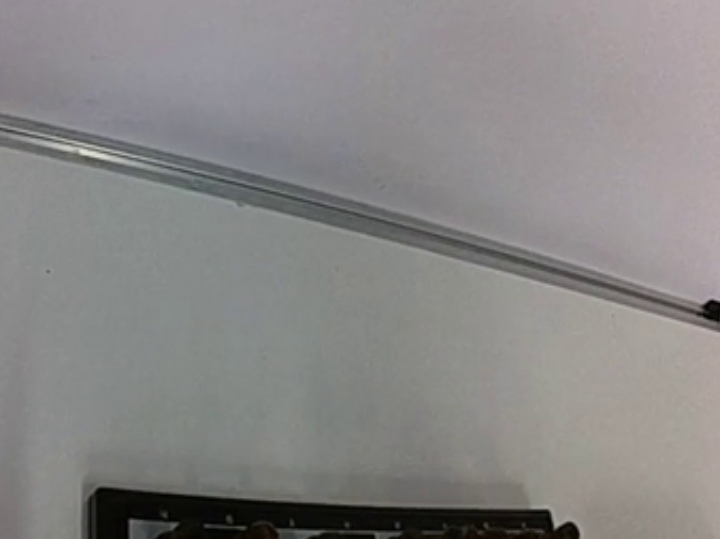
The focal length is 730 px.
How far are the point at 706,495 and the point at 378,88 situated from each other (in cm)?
44.3

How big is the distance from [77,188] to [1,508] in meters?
0.20

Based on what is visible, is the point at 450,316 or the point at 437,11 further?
the point at 450,316

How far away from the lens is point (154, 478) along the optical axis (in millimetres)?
322

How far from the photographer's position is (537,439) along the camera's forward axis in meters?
0.49

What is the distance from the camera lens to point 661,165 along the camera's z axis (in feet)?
1.96

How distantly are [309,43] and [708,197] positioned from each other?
0.43 metres

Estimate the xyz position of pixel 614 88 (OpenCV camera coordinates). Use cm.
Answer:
(19.2, -13.4, 51.1)

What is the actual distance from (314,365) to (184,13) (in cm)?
22.0

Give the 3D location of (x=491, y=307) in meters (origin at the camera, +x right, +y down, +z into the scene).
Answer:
(0.100, 0.029, 0.547)

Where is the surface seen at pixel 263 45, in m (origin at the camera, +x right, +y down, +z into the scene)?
(-0.057, -0.137, 0.428)

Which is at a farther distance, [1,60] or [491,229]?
[491,229]

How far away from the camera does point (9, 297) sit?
0.33 metres

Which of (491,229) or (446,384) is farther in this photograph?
(491,229)

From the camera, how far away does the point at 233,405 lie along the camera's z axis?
1.216 feet

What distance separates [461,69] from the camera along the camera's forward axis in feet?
1.56

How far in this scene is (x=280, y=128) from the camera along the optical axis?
48.7 cm

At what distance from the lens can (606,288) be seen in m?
0.70

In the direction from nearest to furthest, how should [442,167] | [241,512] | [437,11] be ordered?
1. [241,512]
2. [437,11]
3. [442,167]

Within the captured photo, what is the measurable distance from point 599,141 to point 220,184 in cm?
30.3

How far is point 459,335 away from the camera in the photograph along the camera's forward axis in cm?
50.7

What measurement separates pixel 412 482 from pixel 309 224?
0.609ft

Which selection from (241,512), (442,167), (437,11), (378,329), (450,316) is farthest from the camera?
(442,167)
